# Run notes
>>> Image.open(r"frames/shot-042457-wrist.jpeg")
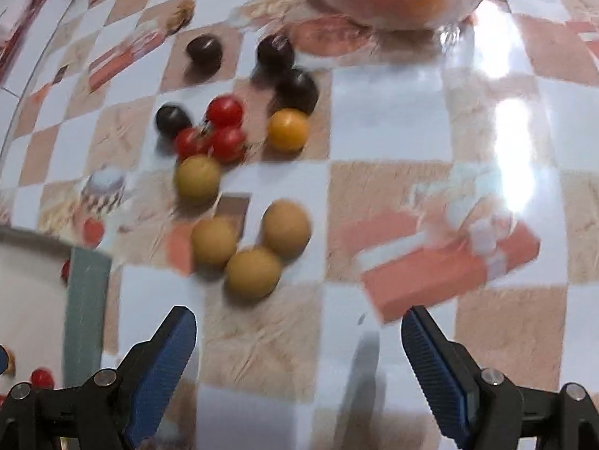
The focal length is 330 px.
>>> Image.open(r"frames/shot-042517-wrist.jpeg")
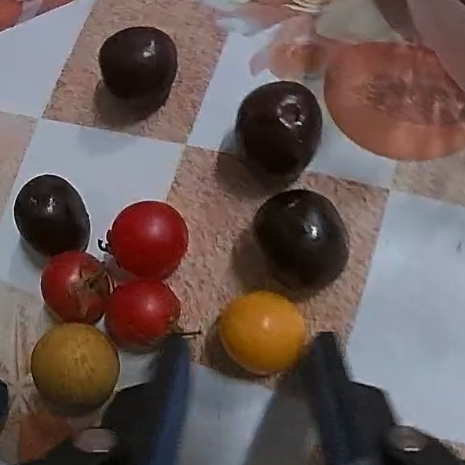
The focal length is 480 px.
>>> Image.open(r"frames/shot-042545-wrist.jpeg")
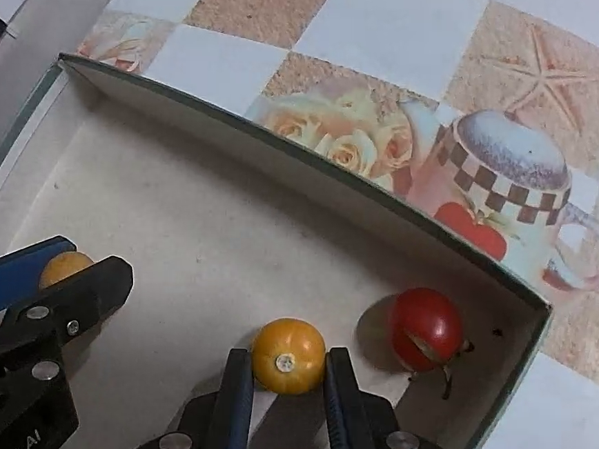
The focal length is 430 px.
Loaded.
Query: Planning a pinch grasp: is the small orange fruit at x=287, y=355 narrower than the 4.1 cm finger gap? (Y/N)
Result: Y
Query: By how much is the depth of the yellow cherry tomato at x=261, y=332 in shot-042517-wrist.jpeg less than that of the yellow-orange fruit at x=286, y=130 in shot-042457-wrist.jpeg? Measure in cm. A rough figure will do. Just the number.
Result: 5
